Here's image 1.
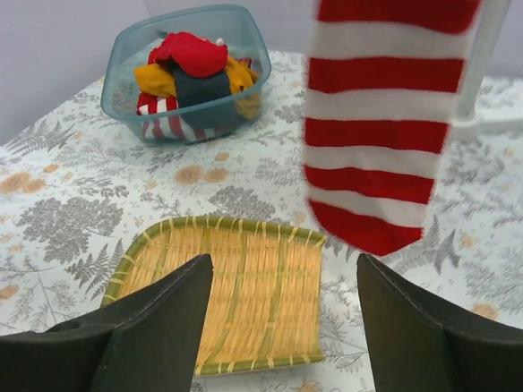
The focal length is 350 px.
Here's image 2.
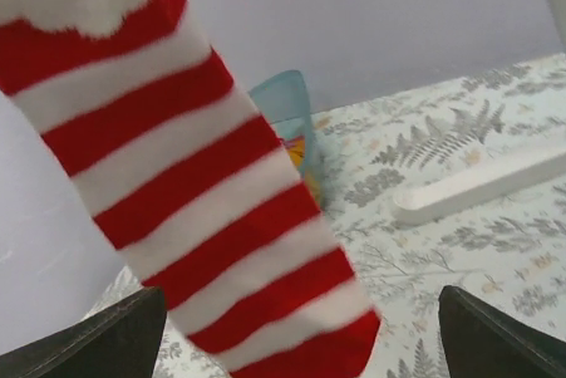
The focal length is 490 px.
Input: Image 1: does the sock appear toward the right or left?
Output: right
